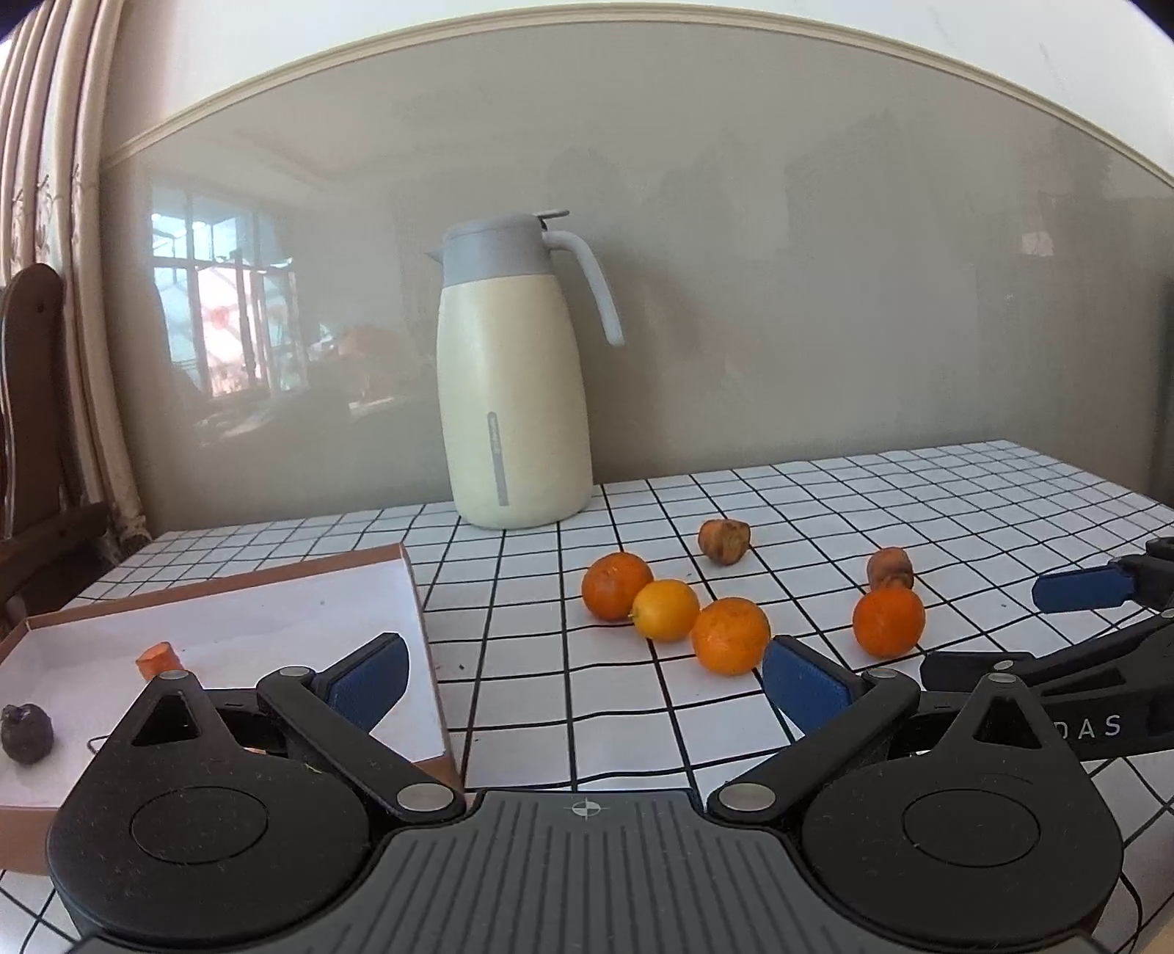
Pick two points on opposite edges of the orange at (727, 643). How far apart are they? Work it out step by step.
Actual size ≈ 3.8 cm
Edge pixels: (716, 672), (744, 599)
Size in pixels = √((744 - 716)² + (672 - 599)²) = 78 px
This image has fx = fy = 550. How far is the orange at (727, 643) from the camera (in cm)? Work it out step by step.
Distance = focal length × actual size / size in pixels = 550 × 3.8 / 78 = 26.8 cm
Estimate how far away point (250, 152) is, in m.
0.463
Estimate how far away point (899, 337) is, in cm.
57.7
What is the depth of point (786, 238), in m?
0.538
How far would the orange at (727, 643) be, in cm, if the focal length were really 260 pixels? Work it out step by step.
Distance = focal length × actual size / size in pixels = 260 × 3.8 / 78 = 12.7 cm
